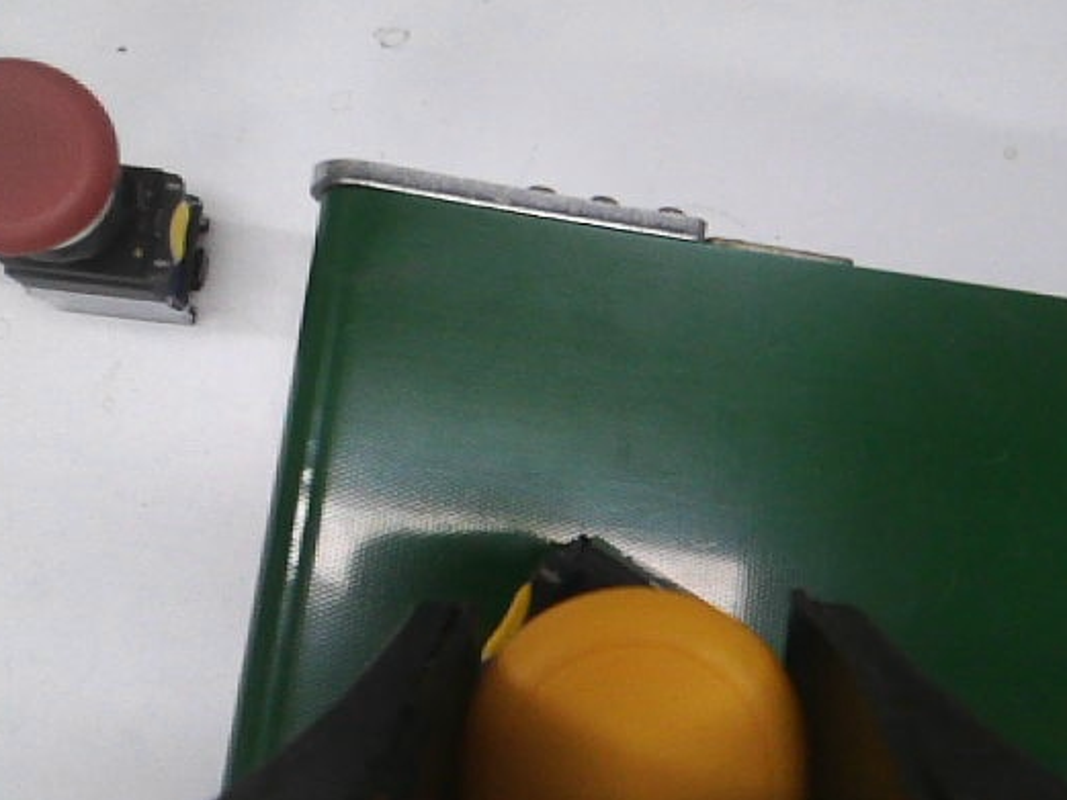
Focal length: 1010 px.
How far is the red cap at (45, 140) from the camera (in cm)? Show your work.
Real size ≈ 3.6 cm
Edge pixels: (45, 66), (45, 250)
Apparent size = 250 − 66 = 184 px
Distance from the camera = focal length × real size / apparent size = 1010 × 3.6 / 184 = 19.8 cm
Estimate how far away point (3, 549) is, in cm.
25.4
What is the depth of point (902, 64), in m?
0.303
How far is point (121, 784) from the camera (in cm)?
25.1
